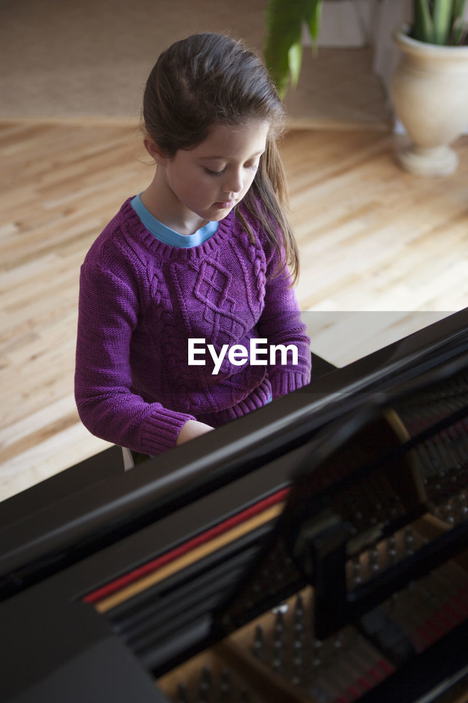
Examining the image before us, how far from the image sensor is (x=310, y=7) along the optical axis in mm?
2555

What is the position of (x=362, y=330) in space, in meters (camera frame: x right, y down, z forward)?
(0.41, -0.07, 2.32)

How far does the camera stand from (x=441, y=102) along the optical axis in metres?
2.85

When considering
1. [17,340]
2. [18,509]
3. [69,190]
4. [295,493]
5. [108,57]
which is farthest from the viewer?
[108,57]

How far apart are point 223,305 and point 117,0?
15.3 ft

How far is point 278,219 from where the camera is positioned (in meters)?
1.12

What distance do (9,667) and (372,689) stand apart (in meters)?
0.30

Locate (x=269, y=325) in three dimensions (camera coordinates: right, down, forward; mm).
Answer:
(60, -44, 1226)

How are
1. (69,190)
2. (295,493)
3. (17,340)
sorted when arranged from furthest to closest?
(69,190) > (17,340) > (295,493)

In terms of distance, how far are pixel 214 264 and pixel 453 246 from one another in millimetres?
1827

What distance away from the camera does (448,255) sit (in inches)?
103

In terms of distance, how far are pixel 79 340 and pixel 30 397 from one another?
1139mm

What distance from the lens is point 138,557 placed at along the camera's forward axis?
0.55 metres

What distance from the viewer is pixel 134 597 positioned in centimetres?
55

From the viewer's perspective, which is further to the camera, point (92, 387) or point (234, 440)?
point (92, 387)

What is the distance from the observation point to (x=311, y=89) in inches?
147

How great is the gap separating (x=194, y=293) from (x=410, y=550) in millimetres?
487

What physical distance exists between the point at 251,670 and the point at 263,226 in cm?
67

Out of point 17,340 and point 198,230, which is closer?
point 198,230

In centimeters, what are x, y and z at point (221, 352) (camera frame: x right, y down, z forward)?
(-2, 0, 112)

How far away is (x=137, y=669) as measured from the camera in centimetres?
48

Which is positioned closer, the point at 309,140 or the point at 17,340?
the point at 17,340

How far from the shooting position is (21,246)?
8.80 ft
